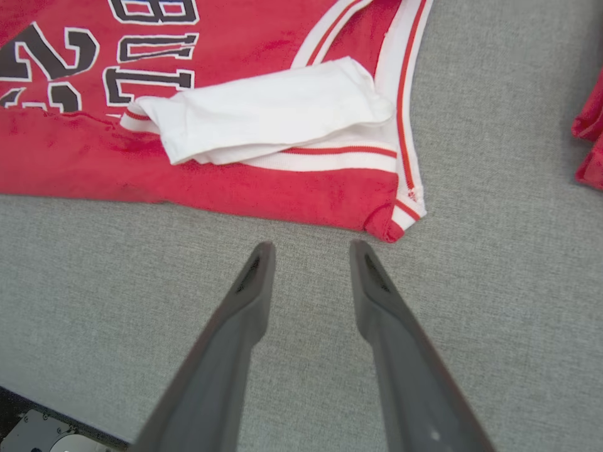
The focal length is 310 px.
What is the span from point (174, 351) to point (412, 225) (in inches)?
6.44

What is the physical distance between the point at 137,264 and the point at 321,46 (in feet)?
0.60

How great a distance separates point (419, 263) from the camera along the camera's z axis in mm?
176

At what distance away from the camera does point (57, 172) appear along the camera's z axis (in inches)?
7.70

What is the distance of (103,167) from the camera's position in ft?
0.62

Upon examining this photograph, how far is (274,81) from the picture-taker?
176 millimetres

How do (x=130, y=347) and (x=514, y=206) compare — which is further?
(x=130, y=347)

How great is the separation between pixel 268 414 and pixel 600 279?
0.20 metres

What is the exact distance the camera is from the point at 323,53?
19.5 cm

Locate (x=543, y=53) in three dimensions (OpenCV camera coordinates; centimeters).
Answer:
(15.1, -10.8, 18.9)

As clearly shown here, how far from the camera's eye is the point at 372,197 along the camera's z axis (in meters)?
0.16

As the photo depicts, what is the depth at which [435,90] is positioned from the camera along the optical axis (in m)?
0.19

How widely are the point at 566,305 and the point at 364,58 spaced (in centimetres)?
18.3

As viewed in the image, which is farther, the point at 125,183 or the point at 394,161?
the point at 125,183

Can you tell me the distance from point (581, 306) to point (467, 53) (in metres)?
0.16

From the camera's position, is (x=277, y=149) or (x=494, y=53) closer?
(x=277, y=149)

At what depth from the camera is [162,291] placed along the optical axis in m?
0.19

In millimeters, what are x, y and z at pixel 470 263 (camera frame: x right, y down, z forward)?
(94, 21, 173)

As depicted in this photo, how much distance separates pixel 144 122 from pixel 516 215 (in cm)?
22.0

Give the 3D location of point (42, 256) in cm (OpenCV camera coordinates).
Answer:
(-17.9, 2.1, 20.8)

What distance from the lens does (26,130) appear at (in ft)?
0.66
